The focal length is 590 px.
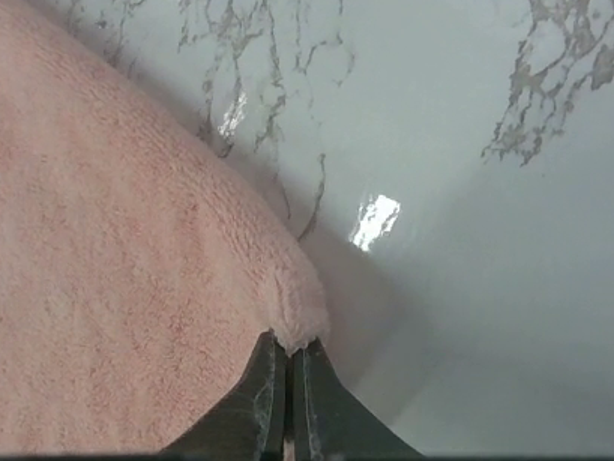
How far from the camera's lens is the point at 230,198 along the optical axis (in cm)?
16.7

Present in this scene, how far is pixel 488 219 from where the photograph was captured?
146mm

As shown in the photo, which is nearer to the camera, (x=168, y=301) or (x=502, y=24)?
(x=502, y=24)

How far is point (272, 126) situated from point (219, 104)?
0.022 meters

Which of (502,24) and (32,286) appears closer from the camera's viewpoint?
(502,24)

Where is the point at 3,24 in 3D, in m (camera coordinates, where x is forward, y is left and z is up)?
(0.227, 0.116, 0.079)

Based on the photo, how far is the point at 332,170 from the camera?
0.168 meters

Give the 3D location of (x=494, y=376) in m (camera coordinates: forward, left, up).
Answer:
(0.143, -0.046, -0.036)

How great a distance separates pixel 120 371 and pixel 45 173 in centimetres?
7.9

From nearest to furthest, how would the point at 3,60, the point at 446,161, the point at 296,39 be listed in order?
the point at 446,161 → the point at 296,39 → the point at 3,60

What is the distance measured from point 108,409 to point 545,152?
0.156 m

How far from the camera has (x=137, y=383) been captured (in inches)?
7.41

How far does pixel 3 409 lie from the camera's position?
218 millimetres

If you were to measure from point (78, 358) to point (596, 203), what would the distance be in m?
0.168

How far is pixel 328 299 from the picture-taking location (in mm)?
167

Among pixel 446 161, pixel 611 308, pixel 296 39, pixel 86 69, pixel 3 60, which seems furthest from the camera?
pixel 3 60

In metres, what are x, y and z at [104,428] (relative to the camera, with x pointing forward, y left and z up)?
(0.194, 0.069, -0.067)

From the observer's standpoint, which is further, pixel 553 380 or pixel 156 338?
pixel 156 338

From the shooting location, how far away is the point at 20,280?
21.9 cm

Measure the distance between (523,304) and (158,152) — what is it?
0.115 meters

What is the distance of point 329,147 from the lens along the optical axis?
0.553 ft

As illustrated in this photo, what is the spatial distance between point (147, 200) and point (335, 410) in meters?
0.114

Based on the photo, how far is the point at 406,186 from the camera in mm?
157
